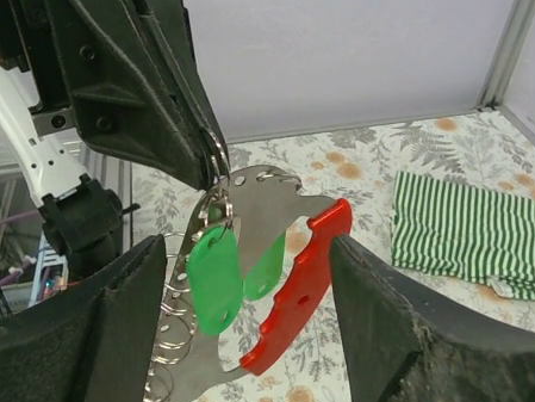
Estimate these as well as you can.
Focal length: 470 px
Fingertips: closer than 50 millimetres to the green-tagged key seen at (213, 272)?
Yep
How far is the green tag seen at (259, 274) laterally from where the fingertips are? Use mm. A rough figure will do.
Right by 4 millimetres
